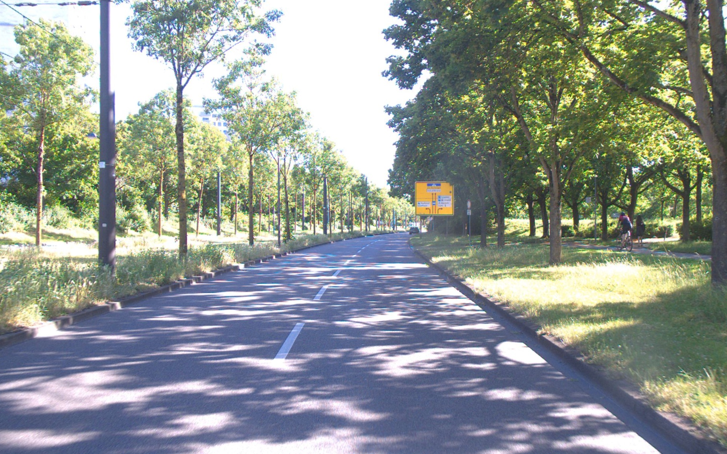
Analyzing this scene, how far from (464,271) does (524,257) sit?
652cm

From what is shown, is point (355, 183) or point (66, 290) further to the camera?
point (355, 183)

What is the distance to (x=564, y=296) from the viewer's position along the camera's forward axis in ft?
39.4

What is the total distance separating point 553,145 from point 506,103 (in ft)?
6.48

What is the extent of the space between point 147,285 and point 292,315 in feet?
14.2

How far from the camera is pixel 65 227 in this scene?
52.1 meters

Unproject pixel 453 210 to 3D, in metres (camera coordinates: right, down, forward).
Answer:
(8.16, -1.43, 57.83)

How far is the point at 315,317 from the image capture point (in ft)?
34.1

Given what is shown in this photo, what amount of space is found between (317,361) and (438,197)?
51845 millimetres

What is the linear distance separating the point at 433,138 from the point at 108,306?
73.0ft

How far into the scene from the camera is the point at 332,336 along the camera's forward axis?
8.68 meters

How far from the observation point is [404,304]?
1223cm

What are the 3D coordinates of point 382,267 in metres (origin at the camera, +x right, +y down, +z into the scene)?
(0.70, 1.40, 23.52)

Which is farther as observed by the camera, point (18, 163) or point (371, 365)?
point (18, 163)

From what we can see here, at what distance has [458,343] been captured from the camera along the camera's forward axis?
27.3 ft

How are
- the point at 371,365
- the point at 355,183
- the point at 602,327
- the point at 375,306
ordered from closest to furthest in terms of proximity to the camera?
the point at 371,365 < the point at 602,327 < the point at 375,306 < the point at 355,183

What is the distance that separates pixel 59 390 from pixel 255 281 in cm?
1121

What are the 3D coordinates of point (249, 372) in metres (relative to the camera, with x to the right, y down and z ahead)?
(-1.17, 1.43, 6.59)

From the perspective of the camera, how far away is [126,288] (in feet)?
40.2

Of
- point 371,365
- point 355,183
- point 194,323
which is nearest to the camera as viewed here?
point 371,365

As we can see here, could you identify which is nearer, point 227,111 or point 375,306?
point 375,306

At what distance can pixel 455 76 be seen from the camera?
581 inches

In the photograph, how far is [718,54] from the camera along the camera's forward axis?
11011 millimetres
